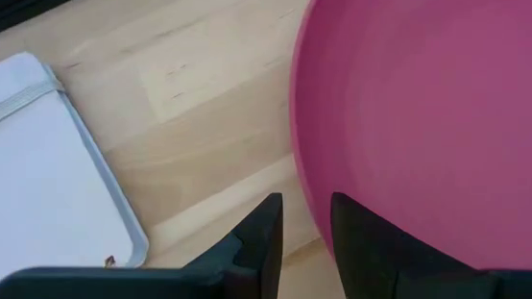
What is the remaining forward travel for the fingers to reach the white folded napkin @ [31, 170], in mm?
The white folded napkin @ [31, 170] is 61 millimeters ahead.
